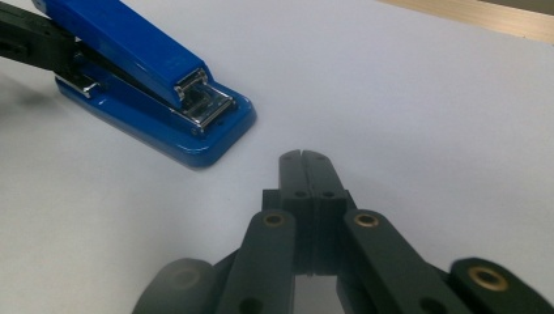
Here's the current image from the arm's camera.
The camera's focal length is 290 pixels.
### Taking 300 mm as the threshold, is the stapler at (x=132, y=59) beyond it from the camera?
No

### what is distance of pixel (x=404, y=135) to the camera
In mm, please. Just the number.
150

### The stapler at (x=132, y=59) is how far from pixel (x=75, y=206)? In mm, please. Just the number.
73

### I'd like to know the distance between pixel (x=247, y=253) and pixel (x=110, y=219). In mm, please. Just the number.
97

